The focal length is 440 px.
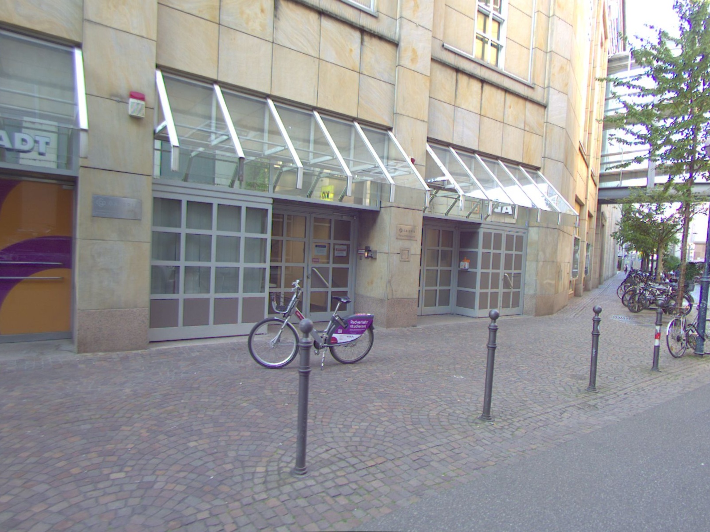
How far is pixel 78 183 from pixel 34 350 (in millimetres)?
2324

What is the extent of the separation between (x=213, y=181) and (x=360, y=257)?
3.56 metres

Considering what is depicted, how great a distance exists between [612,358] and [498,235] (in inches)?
188

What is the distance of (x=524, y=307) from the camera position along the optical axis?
12.0 metres

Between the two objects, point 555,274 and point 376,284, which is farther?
point 555,274

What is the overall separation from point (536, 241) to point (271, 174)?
7809 mm

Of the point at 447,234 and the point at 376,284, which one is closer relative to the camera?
the point at 376,284

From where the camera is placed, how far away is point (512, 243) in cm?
1176

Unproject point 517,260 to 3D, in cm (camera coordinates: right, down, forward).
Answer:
(448, -16, 1200)

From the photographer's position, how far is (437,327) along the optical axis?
8.91m

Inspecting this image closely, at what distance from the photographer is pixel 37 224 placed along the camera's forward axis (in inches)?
248

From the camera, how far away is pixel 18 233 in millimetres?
6187

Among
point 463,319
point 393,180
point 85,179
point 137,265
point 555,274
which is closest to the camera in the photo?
point 85,179

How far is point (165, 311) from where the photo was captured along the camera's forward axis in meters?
6.72

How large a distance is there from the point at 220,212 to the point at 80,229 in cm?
210

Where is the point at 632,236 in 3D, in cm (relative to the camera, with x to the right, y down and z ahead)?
(1865, -189, 2925)

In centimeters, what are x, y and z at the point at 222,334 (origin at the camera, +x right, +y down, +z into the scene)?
(-217, 108, 721)

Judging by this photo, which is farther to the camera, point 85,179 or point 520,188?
point 520,188

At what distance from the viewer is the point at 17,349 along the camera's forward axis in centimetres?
579

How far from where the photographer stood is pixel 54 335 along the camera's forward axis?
6455 millimetres

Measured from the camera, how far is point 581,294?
1834cm

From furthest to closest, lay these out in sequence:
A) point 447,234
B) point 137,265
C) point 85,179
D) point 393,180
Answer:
point 447,234 > point 393,180 > point 137,265 > point 85,179

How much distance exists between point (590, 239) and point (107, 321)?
27877 mm
